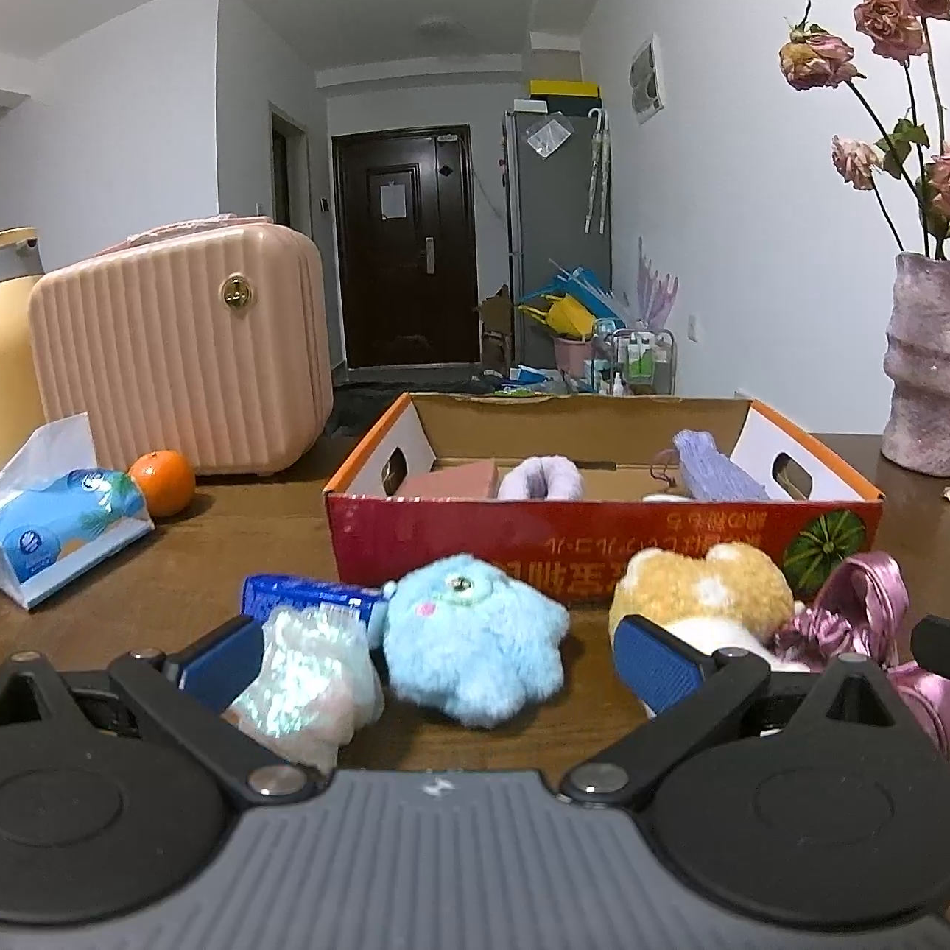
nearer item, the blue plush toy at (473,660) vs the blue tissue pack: the blue plush toy
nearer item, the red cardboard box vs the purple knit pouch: the red cardboard box
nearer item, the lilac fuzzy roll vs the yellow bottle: the lilac fuzzy roll
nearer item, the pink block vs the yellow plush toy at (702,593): the yellow plush toy
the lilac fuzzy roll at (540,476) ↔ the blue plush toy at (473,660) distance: 16 centimeters
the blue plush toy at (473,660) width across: 9 centimeters
